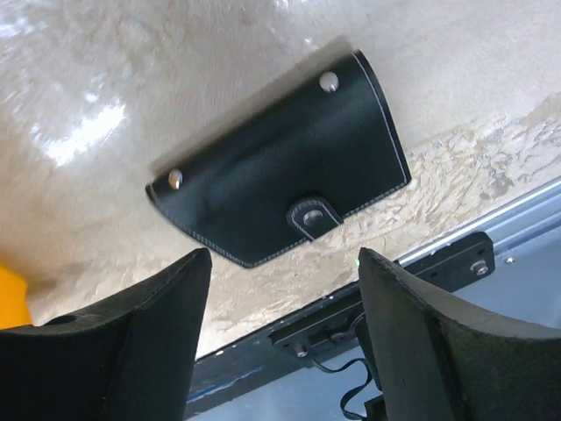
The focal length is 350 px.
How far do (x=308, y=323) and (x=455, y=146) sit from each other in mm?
185

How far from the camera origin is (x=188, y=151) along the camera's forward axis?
149 millimetres

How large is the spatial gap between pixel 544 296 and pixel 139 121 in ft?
1.439

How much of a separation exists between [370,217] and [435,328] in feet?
0.483

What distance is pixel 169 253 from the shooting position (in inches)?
7.67

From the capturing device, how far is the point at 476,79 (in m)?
0.160

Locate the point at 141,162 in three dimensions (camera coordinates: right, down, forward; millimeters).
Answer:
(-63, -23, 147)

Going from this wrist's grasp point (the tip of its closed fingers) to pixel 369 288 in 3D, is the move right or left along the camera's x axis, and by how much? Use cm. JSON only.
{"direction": "right", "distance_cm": 3.3}

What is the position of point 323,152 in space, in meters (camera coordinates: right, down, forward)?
(0.015, -0.026, 0.143)

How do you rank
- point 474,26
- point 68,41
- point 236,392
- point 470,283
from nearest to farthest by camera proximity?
point 68,41 → point 474,26 → point 470,283 → point 236,392

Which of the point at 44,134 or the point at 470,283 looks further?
the point at 470,283

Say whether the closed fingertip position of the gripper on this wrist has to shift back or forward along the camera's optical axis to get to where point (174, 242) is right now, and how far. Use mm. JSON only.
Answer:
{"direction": "forward", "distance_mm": 40}

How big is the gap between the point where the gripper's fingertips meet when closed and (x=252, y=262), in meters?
0.048

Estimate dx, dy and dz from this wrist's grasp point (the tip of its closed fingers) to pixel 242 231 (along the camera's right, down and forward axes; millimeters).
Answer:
(-21, -10, 19)

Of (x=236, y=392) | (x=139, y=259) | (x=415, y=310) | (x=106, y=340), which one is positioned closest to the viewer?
(x=106, y=340)

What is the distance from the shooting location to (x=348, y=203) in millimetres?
175

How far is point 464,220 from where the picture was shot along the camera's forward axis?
0.252 metres

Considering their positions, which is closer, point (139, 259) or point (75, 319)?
point (75, 319)

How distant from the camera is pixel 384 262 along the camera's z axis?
0.402 ft

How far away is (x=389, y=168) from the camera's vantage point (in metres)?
0.164

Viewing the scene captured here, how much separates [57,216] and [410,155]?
0.178 m

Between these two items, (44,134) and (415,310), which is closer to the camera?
(415,310)

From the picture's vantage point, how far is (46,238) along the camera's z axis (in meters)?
0.164

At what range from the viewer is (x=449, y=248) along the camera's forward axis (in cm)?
27.3

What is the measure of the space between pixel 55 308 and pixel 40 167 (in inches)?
4.32

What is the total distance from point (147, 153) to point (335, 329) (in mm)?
232

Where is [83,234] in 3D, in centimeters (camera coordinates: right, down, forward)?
(-10.1, 0.9, 16.9)
